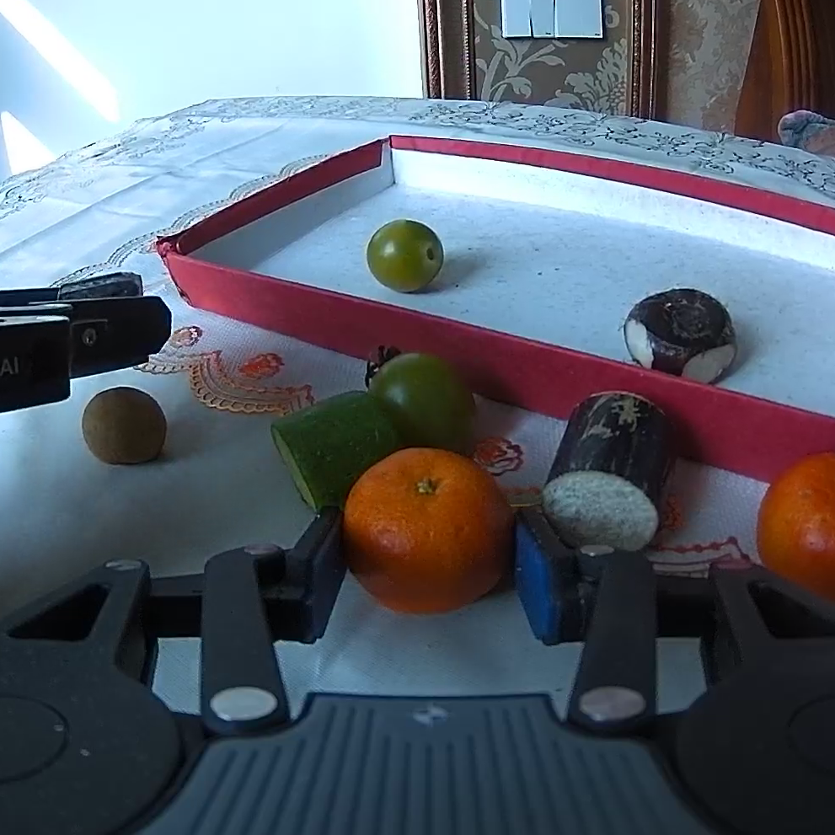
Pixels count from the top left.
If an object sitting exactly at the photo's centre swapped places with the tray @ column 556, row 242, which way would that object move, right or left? right
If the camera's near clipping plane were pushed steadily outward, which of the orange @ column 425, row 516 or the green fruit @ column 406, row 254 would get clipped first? the orange
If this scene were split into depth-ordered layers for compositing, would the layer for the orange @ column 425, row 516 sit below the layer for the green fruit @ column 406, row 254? no
